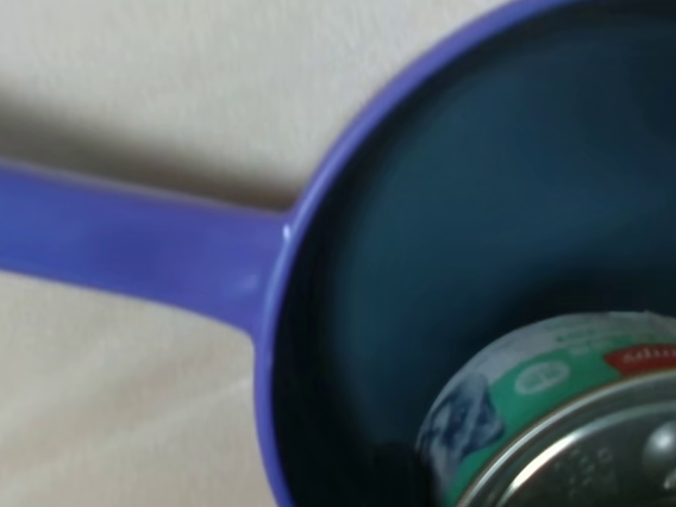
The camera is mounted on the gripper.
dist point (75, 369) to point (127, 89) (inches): 2.6
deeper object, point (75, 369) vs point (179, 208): point (75, 369)
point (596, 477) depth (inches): 3.9
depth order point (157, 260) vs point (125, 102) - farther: point (125, 102)
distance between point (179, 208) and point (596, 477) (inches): 3.2
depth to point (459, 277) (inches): 6.8
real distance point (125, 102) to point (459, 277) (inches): 3.4
